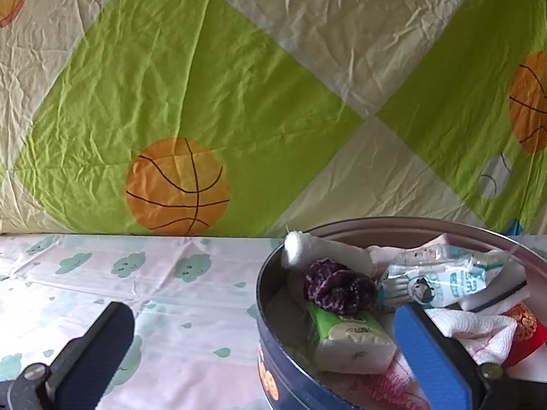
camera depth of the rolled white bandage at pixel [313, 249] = 26 centimeters
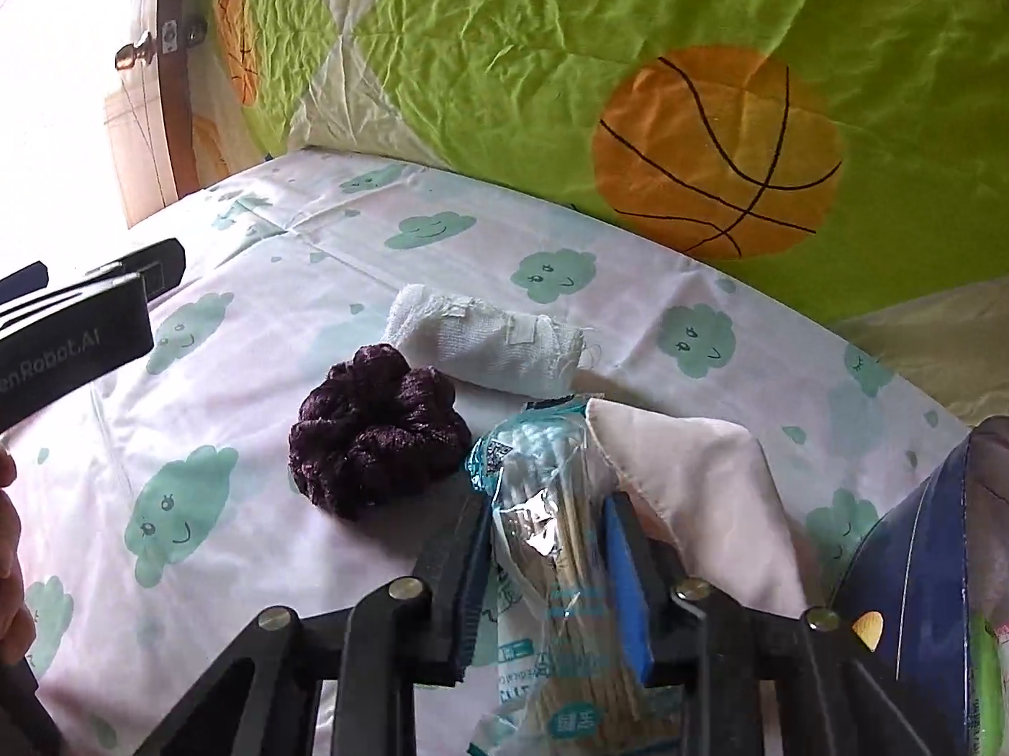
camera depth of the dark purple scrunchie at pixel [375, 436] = 13 centimeters
